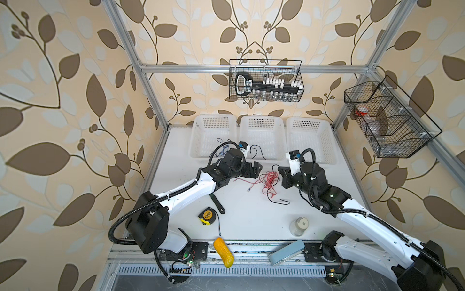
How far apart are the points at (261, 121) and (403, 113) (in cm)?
67.6
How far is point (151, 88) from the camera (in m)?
1.037
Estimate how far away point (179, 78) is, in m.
0.992
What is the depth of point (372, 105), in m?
0.877
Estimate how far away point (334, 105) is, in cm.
112.6
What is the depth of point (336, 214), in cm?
54.0
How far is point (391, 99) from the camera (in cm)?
76.5
